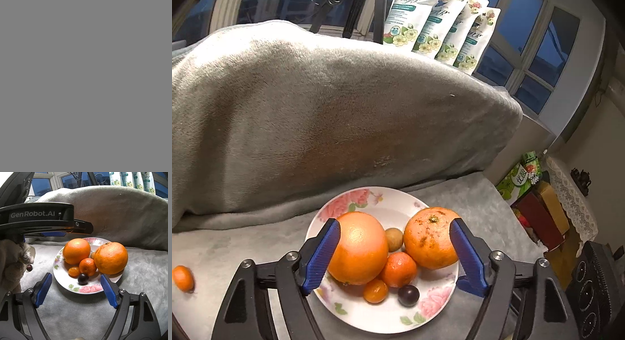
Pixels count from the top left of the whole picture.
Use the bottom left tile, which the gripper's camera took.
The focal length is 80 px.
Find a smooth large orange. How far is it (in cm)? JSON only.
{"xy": [76, 250], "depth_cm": 17.9}
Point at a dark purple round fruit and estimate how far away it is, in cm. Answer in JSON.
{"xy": [83, 278], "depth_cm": 15.2}
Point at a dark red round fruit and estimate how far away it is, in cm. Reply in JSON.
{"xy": [29, 267], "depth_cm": 23.3}
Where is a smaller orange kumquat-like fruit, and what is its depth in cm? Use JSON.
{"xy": [74, 271], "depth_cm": 18.0}
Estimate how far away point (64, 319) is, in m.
0.12
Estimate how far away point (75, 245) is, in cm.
18.4
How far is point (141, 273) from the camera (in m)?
0.14
